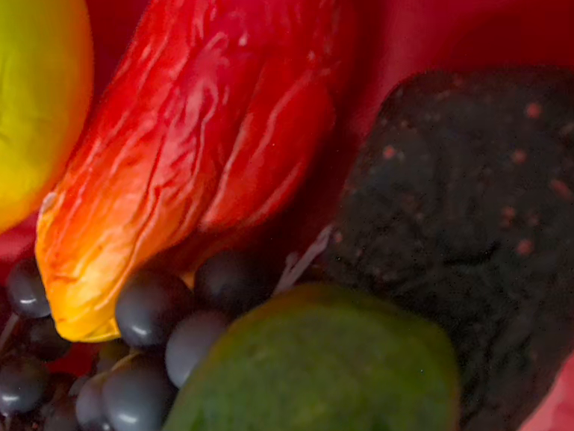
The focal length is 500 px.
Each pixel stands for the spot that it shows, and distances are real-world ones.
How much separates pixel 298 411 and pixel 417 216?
0.116 ft

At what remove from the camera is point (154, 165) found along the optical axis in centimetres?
10.1

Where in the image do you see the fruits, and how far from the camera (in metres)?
(209,91), 0.097 metres

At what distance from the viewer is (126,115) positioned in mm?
101

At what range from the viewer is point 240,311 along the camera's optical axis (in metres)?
0.11

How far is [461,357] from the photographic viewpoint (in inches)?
3.31

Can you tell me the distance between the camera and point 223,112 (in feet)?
0.32

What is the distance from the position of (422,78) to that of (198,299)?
0.198 ft

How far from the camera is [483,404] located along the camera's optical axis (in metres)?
0.09

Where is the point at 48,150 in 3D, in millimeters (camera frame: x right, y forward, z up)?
(-47, 98, 12)

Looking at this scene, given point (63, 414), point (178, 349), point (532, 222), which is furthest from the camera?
point (63, 414)

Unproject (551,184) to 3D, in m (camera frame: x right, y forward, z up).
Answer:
(0.037, 0.076, 0.004)

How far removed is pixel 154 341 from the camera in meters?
0.10

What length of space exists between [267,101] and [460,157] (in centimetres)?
3.7

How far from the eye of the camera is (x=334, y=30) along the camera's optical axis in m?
0.10

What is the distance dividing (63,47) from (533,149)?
81 millimetres

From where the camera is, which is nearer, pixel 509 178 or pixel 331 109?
pixel 509 178

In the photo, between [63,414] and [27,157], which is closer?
[27,157]
